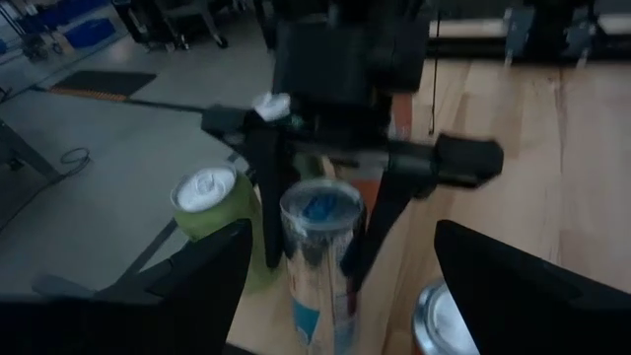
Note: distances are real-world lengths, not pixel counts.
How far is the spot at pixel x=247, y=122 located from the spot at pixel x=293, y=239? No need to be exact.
Roughly 79 mm.
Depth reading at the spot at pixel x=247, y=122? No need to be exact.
Roughly 203 mm.
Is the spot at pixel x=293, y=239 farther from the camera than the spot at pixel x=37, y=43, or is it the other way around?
The spot at pixel x=37, y=43.
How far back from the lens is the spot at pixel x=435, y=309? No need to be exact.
Roughly 196 mm.
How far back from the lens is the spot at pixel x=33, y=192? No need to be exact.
Roughly 2095 mm.
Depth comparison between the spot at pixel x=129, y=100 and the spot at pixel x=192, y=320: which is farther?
The spot at pixel x=129, y=100.
